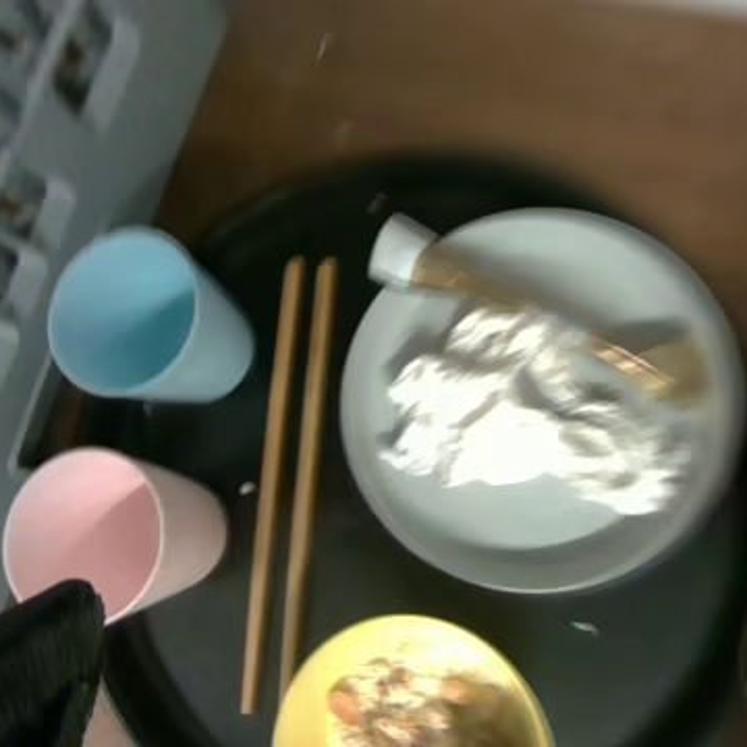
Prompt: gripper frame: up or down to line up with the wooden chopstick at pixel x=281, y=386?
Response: Down

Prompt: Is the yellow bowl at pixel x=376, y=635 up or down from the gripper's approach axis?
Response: Down

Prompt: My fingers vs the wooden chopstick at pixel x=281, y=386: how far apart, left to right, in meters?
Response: Left: 0.08 m

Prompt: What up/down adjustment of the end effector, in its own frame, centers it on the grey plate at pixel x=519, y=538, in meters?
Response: Down: 0.14 m

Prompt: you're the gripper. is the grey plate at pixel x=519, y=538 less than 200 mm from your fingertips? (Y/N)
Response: N

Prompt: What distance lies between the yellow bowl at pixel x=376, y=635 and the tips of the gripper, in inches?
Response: 10 in

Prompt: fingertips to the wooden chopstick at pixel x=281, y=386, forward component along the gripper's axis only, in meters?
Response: 0.27 m

